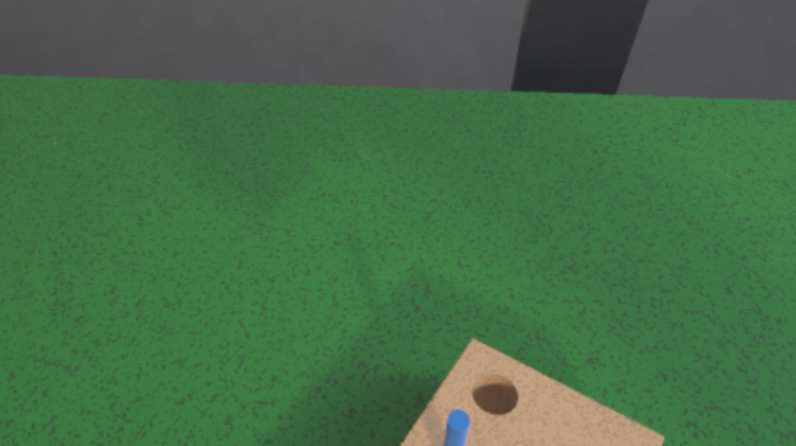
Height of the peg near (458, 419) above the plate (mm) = 42 millimeters
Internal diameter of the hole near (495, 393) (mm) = 20 millimeters
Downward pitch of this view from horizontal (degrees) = 42 degrees
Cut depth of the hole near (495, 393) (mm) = 15 millimeters
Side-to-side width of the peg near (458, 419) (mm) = 7 millimeters
